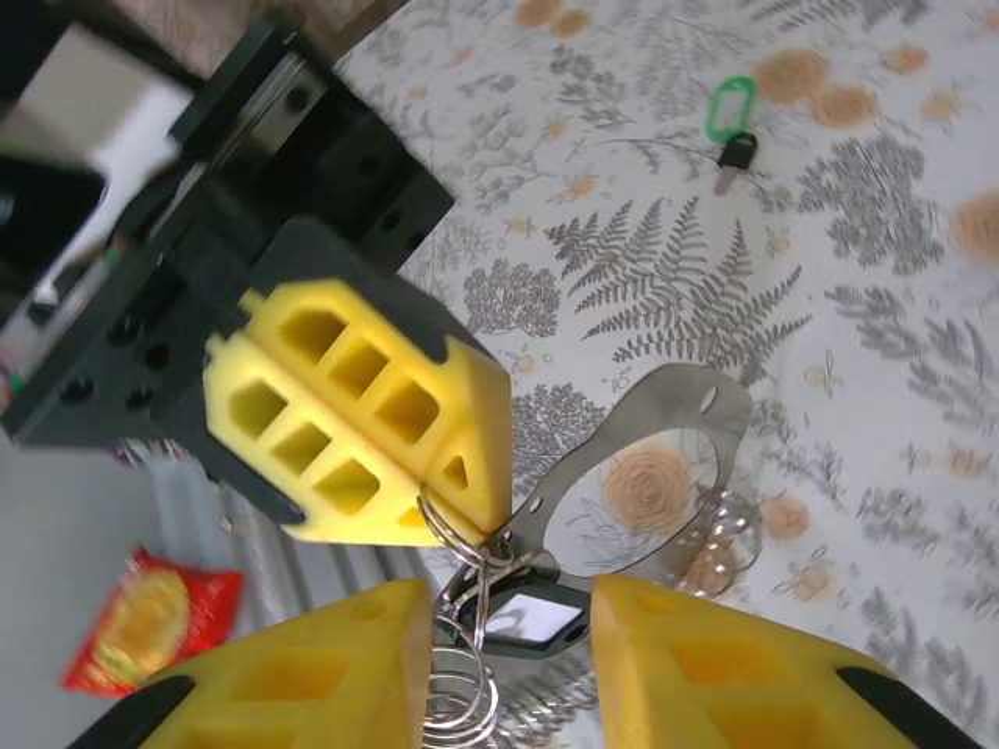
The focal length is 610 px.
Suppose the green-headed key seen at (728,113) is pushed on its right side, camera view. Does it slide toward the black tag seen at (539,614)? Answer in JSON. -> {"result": "yes"}
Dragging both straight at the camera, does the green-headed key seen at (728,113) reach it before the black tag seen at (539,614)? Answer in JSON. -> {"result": "no"}
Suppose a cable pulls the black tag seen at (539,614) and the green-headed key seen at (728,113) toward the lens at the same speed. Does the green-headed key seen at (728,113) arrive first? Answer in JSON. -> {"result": "no"}
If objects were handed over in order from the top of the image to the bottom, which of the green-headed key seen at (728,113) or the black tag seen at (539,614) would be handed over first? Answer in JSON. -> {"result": "the green-headed key"}
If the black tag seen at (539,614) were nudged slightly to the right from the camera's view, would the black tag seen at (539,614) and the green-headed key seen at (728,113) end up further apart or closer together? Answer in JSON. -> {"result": "closer together"}
